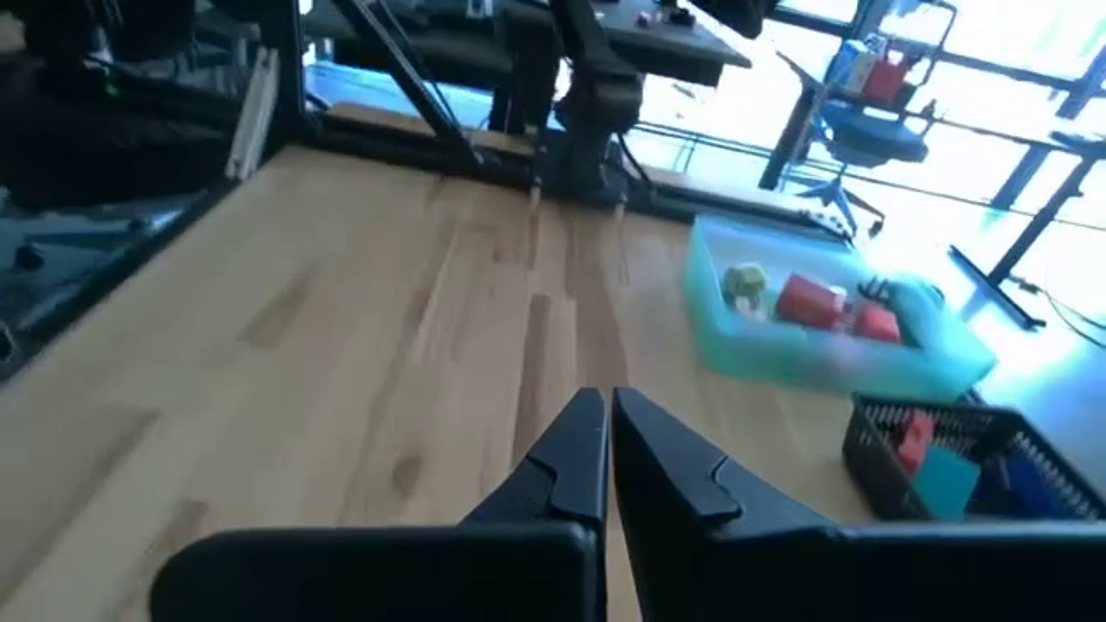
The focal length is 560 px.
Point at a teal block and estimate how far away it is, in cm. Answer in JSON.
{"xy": [946, 477], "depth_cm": 38.2}
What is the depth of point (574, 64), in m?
0.66
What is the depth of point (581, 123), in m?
0.66
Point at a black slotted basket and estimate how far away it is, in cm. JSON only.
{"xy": [985, 432], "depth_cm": 44.9}
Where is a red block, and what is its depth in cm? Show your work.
Position in the image: (807, 304)
Opposite edges: (782, 294), (842, 314)
Size in pixels = √((842 − 782)² + (314 − 294)²) = 63 px
True size ≈ 5.8 cm
Depth = focal length × true size ÷ size in pixels = 560 × 5.8 ÷ 63 = 51.6 cm
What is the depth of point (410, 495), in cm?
34.1
